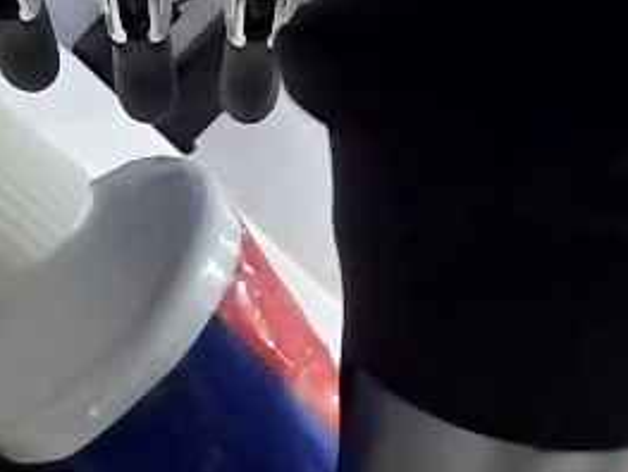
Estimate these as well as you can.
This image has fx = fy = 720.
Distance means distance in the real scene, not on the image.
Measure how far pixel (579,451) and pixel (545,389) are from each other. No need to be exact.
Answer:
It comes to 1 cm.
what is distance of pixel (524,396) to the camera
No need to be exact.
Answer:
7 cm from the camera.
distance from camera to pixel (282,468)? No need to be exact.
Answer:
Its depth is about 11 cm.
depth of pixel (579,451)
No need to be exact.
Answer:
The depth is 7 cm.
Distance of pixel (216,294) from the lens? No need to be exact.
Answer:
Maybe 10 cm.
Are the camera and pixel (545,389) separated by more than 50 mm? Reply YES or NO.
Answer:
YES
